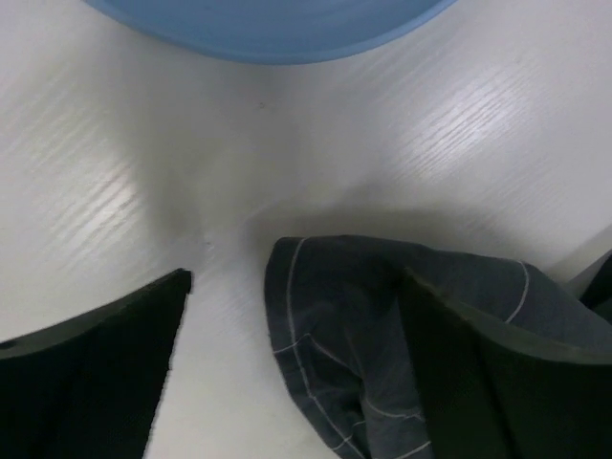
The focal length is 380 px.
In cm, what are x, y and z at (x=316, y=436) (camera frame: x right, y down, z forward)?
(0.6, 13.0, 23.8)

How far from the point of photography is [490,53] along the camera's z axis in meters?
0.158

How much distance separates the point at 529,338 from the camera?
0.269 ft

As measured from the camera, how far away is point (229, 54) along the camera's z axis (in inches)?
4.91

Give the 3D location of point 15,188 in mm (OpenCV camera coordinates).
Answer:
(-110, -17, 140)

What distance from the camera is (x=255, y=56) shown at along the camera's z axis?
12.7 cm

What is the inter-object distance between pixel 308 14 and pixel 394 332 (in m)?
0.127

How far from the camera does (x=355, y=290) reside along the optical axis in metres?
0.158

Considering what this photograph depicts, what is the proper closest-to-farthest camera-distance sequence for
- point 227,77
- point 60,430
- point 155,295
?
point 60,430 < point 155,295 < point 227,77

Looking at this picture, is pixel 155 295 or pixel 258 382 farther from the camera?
pixel 258 382

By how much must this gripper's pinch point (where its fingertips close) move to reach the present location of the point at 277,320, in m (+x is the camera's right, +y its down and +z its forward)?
(-0.007, 0.024, 0.023)

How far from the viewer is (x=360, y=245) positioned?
164 millimetres

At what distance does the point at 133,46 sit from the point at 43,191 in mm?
65

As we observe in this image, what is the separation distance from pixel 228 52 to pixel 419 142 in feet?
0.297

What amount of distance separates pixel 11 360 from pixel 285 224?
0.388ft

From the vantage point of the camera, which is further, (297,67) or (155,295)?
(297,67)

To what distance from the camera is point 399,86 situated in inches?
6.12

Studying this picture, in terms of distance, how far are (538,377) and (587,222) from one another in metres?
0.198

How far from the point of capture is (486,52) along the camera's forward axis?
15.7 centimetres

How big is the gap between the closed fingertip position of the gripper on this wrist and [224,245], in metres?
0.038

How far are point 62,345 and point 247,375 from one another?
5.53 inches

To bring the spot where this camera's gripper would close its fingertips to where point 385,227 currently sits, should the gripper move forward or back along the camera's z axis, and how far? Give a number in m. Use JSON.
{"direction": "forward", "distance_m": 0.034}

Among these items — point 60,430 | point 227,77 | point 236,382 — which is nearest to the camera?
point 60,430

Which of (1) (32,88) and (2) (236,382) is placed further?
(2) (236,382)

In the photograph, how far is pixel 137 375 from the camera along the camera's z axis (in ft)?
0.346

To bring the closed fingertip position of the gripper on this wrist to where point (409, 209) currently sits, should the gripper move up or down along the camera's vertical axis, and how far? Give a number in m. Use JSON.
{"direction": "up", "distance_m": 0.028}

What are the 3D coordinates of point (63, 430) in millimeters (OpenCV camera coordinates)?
(-49, 40, 74)
